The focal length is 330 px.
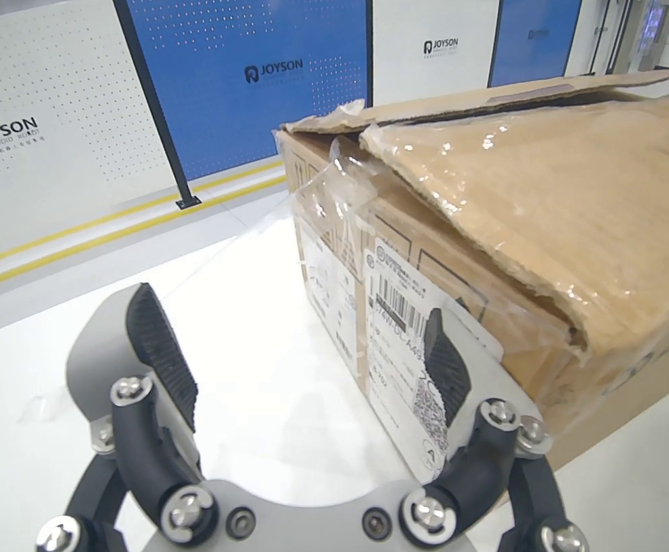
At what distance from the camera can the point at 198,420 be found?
23.2 centimetres

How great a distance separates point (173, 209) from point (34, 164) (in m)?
0.712

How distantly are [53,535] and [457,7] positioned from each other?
126.20 inches

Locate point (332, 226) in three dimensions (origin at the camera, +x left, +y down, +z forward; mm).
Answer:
(1, -28, 189)

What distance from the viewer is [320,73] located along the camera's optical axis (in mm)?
2105

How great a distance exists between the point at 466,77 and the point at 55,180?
303.7cm

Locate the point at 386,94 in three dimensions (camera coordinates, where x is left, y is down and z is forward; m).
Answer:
(-0.374, -1.329, 2.460)

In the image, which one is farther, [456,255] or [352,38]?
[352,38]

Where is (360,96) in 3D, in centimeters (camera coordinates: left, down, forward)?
(-18.3, -126.3, 235.3)

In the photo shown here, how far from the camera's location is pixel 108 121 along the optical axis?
161.4 centimetres

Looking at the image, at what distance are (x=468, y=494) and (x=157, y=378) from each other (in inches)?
3.18

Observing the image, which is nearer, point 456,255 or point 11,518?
point 456,255

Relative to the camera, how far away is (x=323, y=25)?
1.973 meters

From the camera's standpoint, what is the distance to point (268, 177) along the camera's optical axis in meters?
2.205

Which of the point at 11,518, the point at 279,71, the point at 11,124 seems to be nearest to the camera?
the point at 11,518

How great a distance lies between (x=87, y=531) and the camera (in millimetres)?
58

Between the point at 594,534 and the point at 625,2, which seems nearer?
the point at 594,534

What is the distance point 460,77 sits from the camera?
2.750m

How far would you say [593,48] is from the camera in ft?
11.313

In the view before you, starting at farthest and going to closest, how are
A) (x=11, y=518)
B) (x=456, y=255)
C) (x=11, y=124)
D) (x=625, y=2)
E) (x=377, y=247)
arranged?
(x=625, y=2), (x=11, y=124), (x=11, y=518), (x=377, y=247), (x=456, y=255)

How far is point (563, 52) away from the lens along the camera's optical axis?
318.7 centimetres

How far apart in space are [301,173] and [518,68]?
373.1cm

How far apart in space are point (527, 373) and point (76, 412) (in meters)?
0.316
